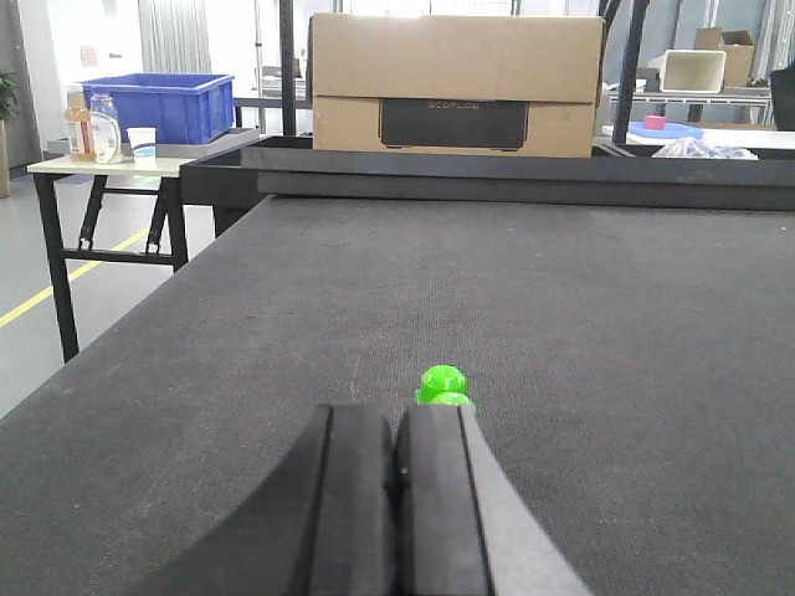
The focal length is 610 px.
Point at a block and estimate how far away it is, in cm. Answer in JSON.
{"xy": [442, 383], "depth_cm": 34.1}
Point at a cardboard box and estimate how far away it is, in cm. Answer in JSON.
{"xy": [452, 81], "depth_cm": 97.9}
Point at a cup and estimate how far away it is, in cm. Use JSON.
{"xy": [143, 144], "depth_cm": 152.0}
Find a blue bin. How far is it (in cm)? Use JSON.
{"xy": [162, 106], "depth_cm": 159.1}
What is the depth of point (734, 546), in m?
0.310
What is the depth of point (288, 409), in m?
0.425
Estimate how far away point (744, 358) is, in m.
0.509
